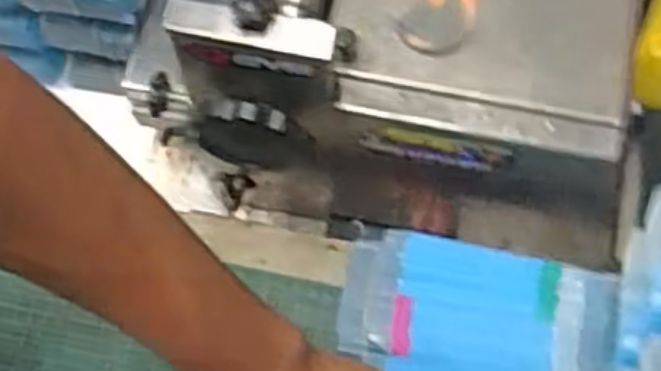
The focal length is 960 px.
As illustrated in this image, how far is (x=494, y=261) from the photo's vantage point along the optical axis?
600 millimetres

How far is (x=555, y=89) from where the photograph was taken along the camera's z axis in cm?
56.4

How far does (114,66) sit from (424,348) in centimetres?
34.0

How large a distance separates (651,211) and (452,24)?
0.534 feet

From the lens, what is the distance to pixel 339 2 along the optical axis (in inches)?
23.41

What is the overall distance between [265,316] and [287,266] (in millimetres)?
173

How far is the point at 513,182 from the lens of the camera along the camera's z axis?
72.2 centimetres

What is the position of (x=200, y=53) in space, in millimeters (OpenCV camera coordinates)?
(-74, -76, 549)

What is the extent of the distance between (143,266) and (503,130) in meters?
0.236

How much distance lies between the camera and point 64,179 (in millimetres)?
386

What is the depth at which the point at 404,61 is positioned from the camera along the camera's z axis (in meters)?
0.575

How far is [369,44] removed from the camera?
22.70 inches

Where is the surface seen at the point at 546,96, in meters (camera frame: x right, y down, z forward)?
(0.128, -0.052, 0.563)

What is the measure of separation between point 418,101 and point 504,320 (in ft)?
0.480

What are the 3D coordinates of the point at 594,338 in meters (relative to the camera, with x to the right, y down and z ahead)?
(0.163, 0.094, 0.583)

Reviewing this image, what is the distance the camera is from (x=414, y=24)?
582mm

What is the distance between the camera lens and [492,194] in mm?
736
